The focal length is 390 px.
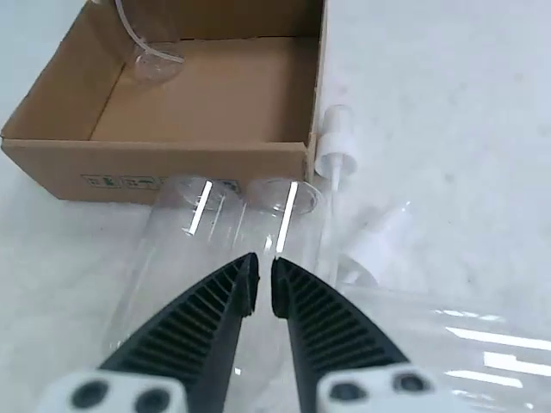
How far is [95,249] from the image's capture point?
22.6cm

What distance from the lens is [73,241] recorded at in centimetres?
23.0

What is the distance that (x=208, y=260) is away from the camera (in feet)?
0.653

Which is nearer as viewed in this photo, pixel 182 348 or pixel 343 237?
pixel 182 348

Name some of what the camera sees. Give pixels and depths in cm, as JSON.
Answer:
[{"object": "box", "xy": [154, 168], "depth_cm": 20.9}]

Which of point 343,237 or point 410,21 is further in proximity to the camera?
point 410,21

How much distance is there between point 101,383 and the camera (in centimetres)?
7.4

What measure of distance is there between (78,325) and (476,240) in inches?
8.46

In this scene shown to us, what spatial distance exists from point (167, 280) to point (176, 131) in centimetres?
13.0

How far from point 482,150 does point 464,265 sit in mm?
83

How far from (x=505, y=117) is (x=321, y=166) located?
0.431 ft

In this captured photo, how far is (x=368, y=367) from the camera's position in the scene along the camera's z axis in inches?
3.27

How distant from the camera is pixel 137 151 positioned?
0.197 metres

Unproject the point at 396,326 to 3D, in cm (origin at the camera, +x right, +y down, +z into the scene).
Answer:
(5.5, 5.8, 18.9)

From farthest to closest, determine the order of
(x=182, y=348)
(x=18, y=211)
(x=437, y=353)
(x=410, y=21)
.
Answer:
1. (x=410, y=21)
2. (x=18, y=211)
3. (x=437, y=353)
4. (x=182, y=348)

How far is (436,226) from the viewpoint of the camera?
0.217 meters

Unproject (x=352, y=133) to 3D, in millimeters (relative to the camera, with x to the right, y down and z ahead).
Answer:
(45, -47, 250)

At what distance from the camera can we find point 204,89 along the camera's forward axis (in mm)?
307
